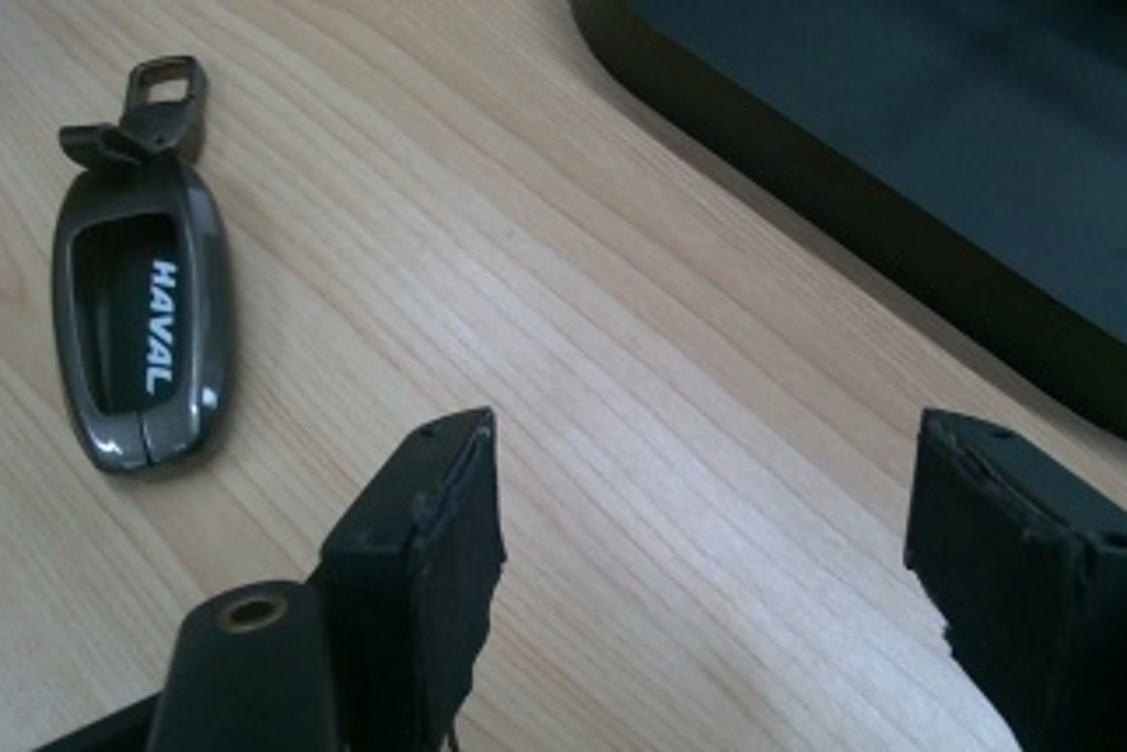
Operator: Exceeds 1.7 centimetres in width: the glossy black car key fob?
(A) Yes (B) No
Robot: (A) Yes
